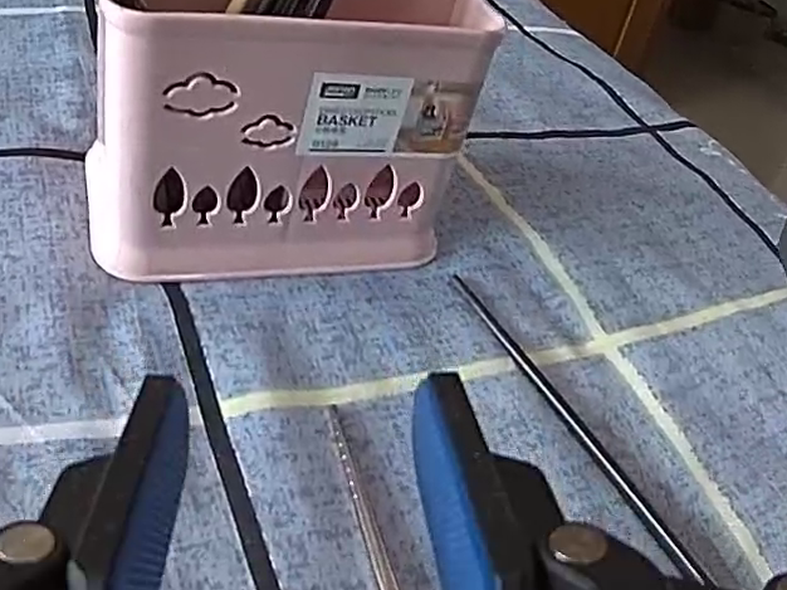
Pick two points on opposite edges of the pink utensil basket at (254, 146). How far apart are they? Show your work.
Real size: about 13.9 cm
Edge pixels: (99, 65), (477, 93)
Size in the image = sqrt((477 - 99)^2 + (93 - 65)^2) = 379 px
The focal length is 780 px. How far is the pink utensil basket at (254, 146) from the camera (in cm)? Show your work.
Depth = focal length * real size / size in the image = 780 * 13.9 / 379 = 28.6 cm
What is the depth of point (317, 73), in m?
0.263
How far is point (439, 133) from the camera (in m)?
0.295
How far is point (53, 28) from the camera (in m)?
0.443
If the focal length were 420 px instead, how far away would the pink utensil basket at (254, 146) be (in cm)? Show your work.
Depth = focal length * real size / size in the image = 420 * 13.9 / 379 = 15.4 cm
